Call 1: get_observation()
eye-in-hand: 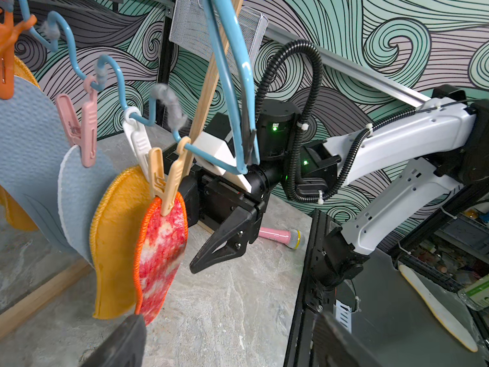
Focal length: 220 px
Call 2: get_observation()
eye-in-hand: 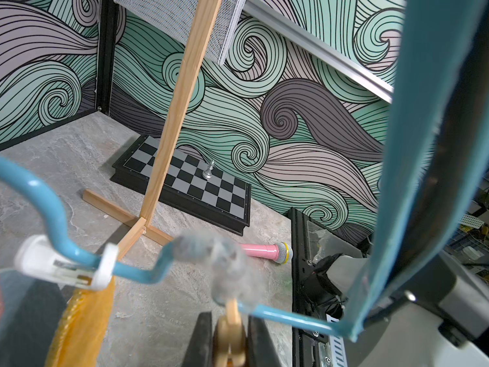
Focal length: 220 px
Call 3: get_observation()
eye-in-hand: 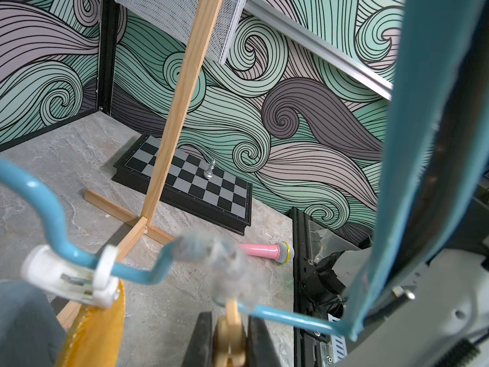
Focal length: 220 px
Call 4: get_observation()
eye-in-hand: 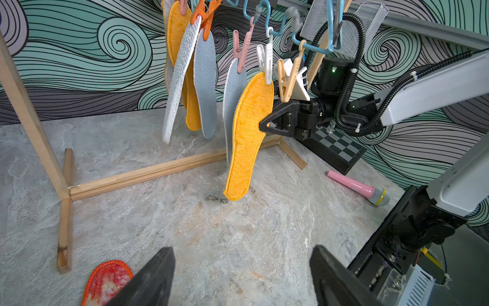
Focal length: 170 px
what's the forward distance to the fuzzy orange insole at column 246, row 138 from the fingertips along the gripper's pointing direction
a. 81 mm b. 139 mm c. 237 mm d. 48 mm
c.
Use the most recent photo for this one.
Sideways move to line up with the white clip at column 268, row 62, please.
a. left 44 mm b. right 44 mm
b.
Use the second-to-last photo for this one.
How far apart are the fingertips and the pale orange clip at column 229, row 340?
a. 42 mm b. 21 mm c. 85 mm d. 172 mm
b.
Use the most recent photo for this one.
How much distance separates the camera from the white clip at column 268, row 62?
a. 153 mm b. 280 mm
b.
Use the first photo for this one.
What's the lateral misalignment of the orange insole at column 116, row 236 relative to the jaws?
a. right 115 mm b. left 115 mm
b.
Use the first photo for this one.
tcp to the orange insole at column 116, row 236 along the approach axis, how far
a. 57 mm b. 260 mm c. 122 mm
c.
